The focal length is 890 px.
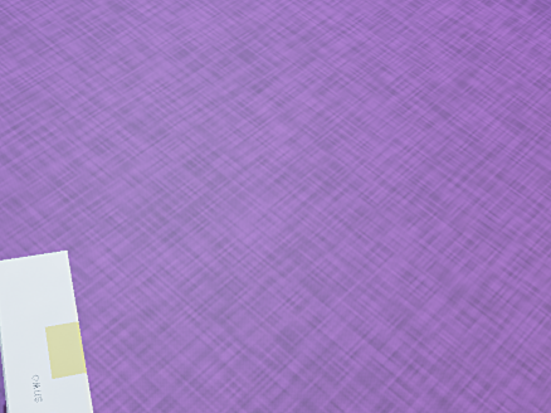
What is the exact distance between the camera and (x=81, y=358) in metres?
0.335

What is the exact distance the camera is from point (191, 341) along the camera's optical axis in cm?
41.9

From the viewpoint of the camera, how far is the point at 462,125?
52.5 cm

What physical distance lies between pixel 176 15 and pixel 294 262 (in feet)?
0.638

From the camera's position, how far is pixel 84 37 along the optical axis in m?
0.540

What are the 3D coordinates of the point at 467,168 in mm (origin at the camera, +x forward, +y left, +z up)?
(504, -109, 22)

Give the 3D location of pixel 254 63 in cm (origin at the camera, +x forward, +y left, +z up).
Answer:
(54.0, 1.2, 8.6)

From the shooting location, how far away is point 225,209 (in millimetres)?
469

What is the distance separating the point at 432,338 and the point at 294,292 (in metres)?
0.071

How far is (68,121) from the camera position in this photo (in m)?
0.497

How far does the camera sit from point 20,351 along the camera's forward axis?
334 mm

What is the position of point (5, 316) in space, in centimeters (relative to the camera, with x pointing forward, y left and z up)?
(34.3, 10.2, -4.2)

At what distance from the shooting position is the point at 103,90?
20.25 inches

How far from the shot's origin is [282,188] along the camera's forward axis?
0.482 metres
